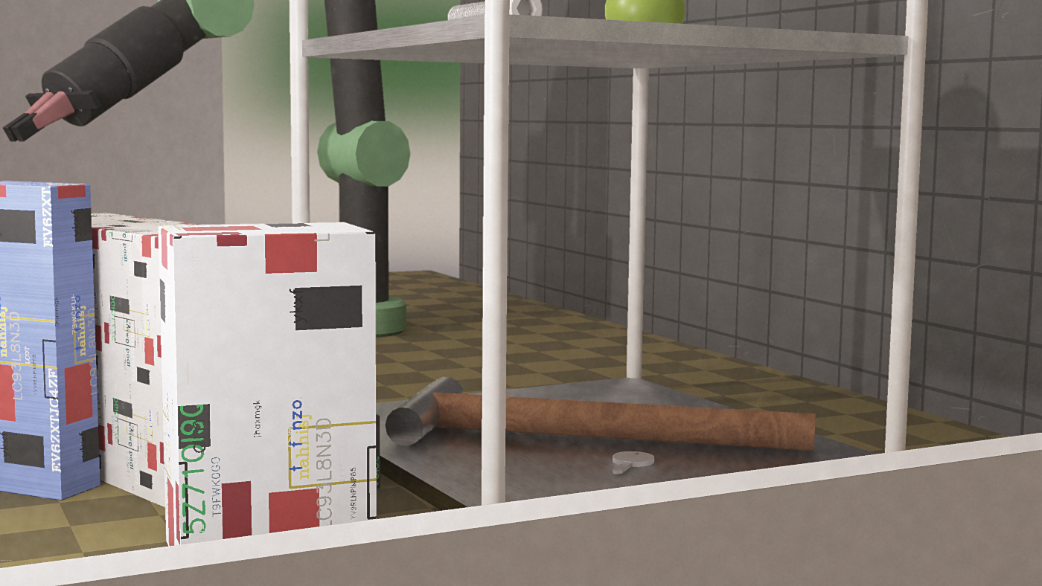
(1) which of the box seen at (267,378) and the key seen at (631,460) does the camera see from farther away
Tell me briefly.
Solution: The key is farther.
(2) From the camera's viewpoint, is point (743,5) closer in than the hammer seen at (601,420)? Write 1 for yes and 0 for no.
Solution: 0
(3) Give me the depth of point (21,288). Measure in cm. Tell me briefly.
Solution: That's 78.9 centimeters.
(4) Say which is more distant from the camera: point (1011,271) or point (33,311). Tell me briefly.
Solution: I think point (1011,271).
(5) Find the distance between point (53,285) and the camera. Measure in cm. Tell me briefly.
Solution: That's 77.9 centimeters.
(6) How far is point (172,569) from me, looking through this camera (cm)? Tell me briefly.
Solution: 35.5 centimeters.
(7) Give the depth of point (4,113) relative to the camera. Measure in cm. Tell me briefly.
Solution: Roughly 506.9 centimeters from the viewpoint.
